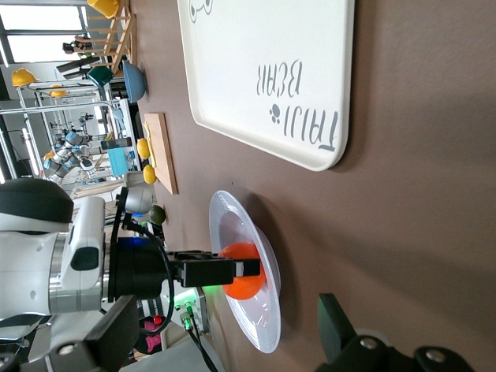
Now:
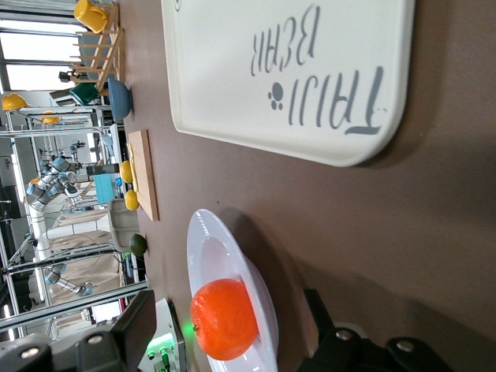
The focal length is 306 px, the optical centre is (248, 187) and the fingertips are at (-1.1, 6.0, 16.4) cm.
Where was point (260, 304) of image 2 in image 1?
[266, 258]
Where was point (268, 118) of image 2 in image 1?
[270, 127]
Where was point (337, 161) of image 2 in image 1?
[312, 167]
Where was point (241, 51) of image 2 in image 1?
[249, 74]
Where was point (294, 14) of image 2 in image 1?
[286, 61]
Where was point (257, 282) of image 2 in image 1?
[264, 244]
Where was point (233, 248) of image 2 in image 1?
[247, 220]
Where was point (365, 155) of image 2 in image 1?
[328, 165]
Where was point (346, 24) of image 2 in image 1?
[317, 80]
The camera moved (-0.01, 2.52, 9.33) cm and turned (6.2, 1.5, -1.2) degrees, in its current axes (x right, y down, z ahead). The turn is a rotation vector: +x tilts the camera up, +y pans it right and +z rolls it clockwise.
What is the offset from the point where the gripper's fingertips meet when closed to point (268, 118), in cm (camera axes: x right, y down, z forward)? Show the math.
Match in image 1: (270, 127)
Lens distortion: small
Without the rotation = (270, 127) rotated by (-6.2, -1.5, 1.2) degrees = (263, 161)
Disparity in y = 161 - 118 = 43 px
Pixels from centre = 161 - 187 = -26 px
Depth = (focal length * move down - pixels from centre * move ahead) / disparity = (306 * 2.52 - (-26) * 9.33) / 43 = (771.12 - (-242.58)) / 43 = 1013.7 / 43 = 23.6 cm
Right of the camera = (x - centre x) * depth / focal length = (268 - 248) * 23.6 / 306 = 1.5 cm
Down from the camera = (y - centre y) * depth / focal length = (118 - 187) * 23.6 / 306 = -5.3 cm
Offset = (right, down, depth) - fingertips = (1.5, -5.3, 23.6) - (-1.1, 6.0, 16.4) = (2.6, -11.3, 7.2) cm
Between the fingers? no
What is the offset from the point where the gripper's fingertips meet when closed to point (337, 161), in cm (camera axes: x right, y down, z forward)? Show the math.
Match in image 1: (312, 167)
Lens distortion: small
Without the rotation = (312, 167) rotated by (-6.2, -1.5, 1.2) degrees = (304, 201)
Disparity in y = 201 - 161 = 40 px
Pixels from centre = 201 - 187 = 14 px
Depth = (focal length * move down - pixels from centre * move ahead) / disparity = (306 * 2.52 - 14 * 9.33) / 40 = (771.12 - 130.62) / 40 = 640.5 / 40 = 16.0 cm
Right of the camera = (x - centre x) * depth / focal length = (337 - 248) * 16.0 / 306 = 4.7 cm
Down from the camera = (y - centre y) * depth / focal length = (161 - 187) * 16.0 / 306 = -1.4 cm
Offset = (right, down, depth) - fingertips = (4.7, -1.4, 16.0) - (-1.1, 6.0, 16.4) = (5.8, -7.4, -0.4) cm
Between the fingers? no
